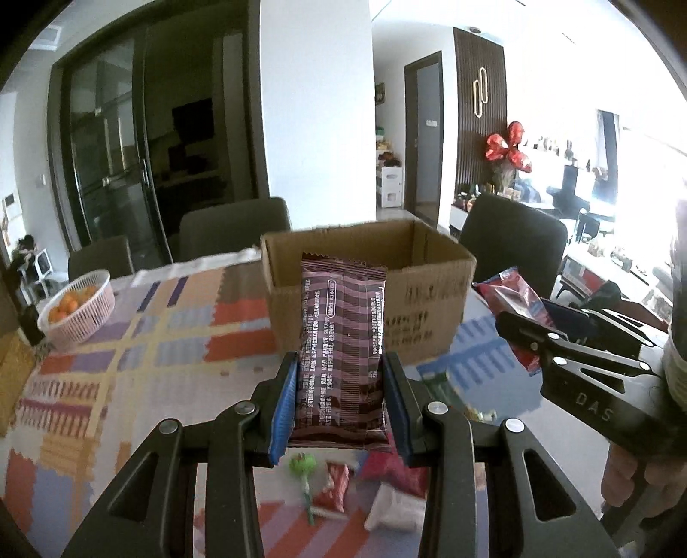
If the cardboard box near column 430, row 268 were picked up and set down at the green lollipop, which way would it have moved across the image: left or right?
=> Left
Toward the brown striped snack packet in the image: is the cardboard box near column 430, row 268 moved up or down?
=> Down
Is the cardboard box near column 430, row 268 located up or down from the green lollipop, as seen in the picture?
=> Up
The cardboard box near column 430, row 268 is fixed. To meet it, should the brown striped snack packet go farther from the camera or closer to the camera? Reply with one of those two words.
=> Farther
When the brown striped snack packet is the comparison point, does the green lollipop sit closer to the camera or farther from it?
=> Farther
